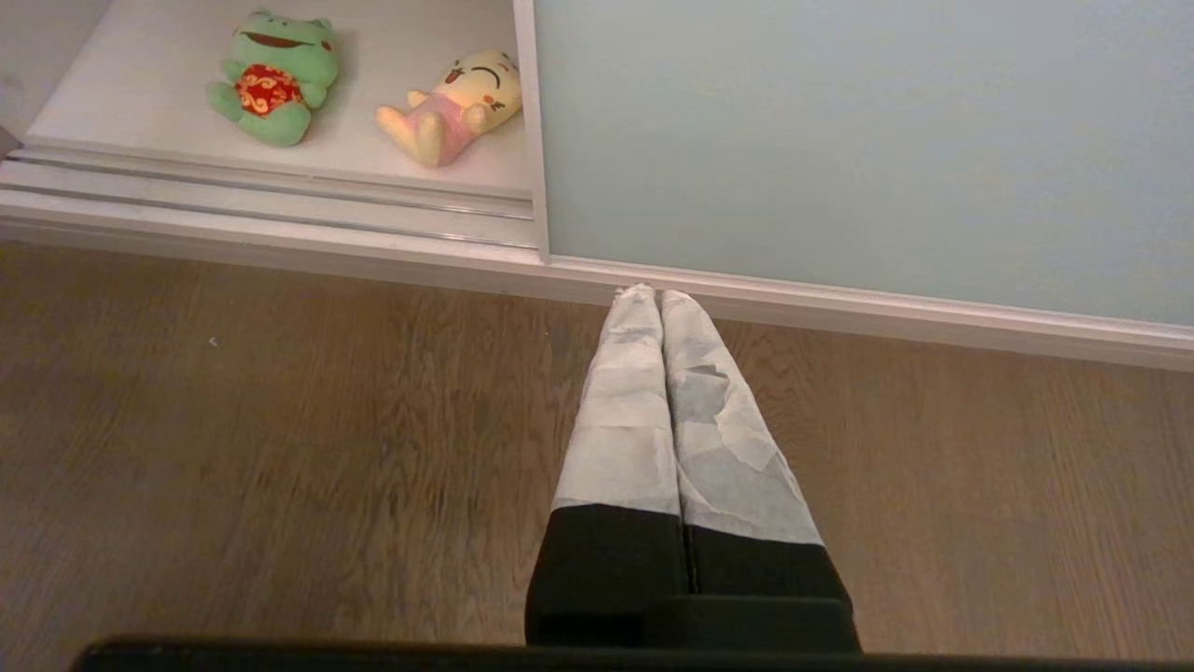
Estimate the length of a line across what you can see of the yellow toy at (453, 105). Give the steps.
Real size ≈ 7.8 cm
Opposite edges: (439, 81), (475, 141)
Size in pixels = sqrt((475 - 439)^2 + (141 - 81)^2) = 70 px
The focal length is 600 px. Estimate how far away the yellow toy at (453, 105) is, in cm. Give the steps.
Depth = focal length * real size / size in pixels = 600 * 7.8 / 70 = 66.9 cm
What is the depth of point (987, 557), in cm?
65.9
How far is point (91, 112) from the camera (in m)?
0.744
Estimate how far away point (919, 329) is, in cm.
73.3
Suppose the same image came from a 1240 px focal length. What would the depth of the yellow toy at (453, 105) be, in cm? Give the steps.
Depth = focal length * real size / size in pixels = 1240 * 7.8 / 70 = 138.2 cm
